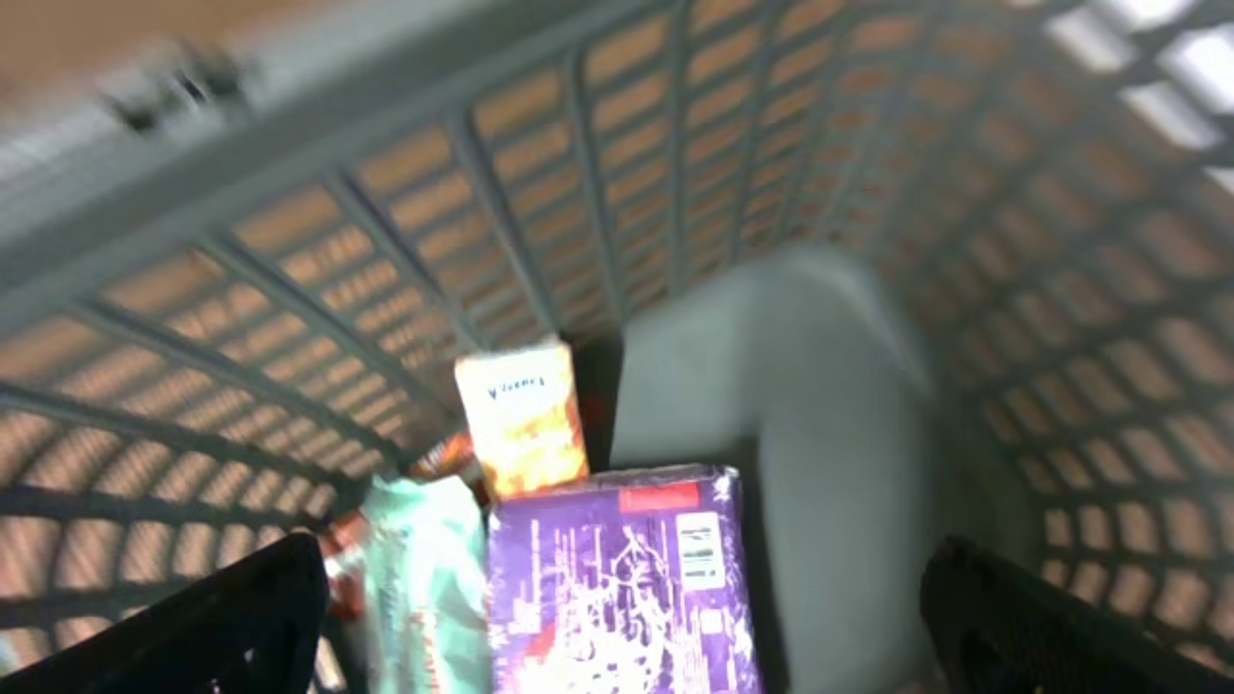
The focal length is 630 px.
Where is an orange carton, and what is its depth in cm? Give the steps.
Position in the image: (525, 417)
Opposite edges: (510, 351), (542, 486)
Span in the image = √((542 − 510)² + (486 − 351)²) = 139 px
Real span ≈ 7.0 cm
Distance = focal length × real span / span in the image = 630 × 7.0 / 139 = 31.7 cm
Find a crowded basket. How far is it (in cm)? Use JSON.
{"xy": [577, 213], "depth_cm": 24.3}
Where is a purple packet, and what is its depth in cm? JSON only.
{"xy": [616, 577], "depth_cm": 28.4}
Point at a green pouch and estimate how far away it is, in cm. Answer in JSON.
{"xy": [429, 577], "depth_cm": 29.7}
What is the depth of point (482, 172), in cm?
19.8
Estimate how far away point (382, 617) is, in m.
0.314
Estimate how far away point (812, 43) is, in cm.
22.6
